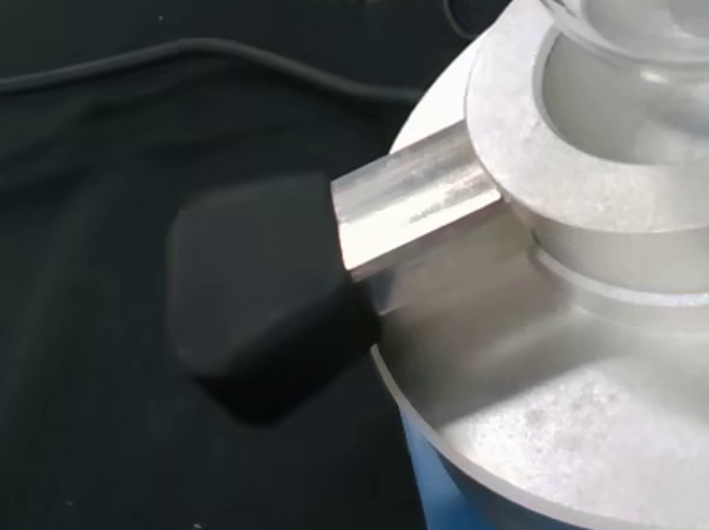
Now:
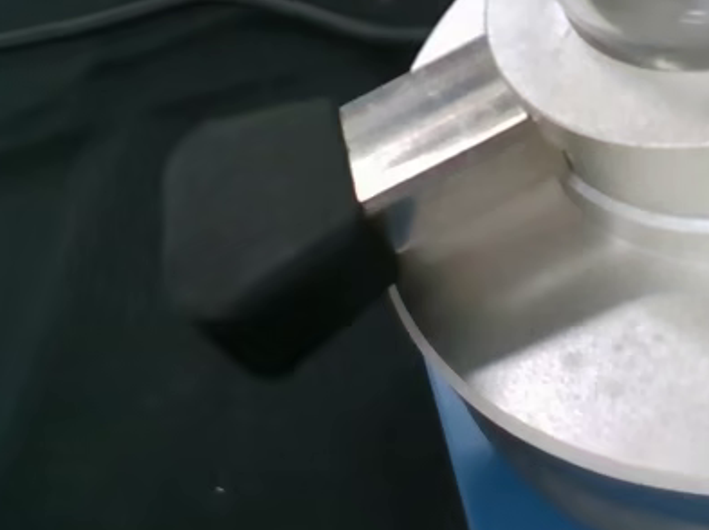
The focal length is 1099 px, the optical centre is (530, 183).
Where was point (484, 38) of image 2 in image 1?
[463, 123]
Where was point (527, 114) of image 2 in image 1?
[500, 195]
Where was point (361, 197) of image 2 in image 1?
[349, 265]
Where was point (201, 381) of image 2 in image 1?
[184, 423]
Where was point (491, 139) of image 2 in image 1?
[467, 216]
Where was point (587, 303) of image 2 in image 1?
[550, 364]
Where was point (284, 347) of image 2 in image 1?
[274, 399]
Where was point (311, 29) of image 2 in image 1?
[298, 84]
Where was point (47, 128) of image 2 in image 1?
[40, 173]
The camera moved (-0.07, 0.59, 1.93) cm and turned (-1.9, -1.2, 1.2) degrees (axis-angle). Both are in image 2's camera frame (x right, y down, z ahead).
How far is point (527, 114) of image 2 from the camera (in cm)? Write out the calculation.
Same point in image 1: (500, 195)
Lens distortion: small
With the camera's turn undone = (500, 195) rotated by (1.9, 1.2, -1.2) degrees = (523, 159)
Disparity in y = 159 − 114 = 45 px
Pixels from centre = 159 − 183 = -24 px
Depth = (focal length × move down − pixels from centre × move ahead) ÷ disparity = (1099 × 0.59 − (-24) × 1.93) ÷ 45 = (648.41 − (-46.32)) ÷ 45 = 694.73 ÷ 45 = 15.4 cm
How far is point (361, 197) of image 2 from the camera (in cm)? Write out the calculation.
Same point in image 1: (349, 265)
Lens distortion: small
With the camera's turn undone = (349, 265) rotated by (1.9, 1.2, -1.2) degrees = (374, 232)
Disparity in y = 232 − 197 = 35 px
Pixels from centre = 232 − 183 = 49 px
Depth = (focal length × move down − pixels from centre × move ahead) ÷ disparity = (1099 × 0.59 − 49 × 1.93) ÷ 35 = (648.41 − 94.57) ÷ 35 = 553.84 ÷ 35 = 15.8 cm
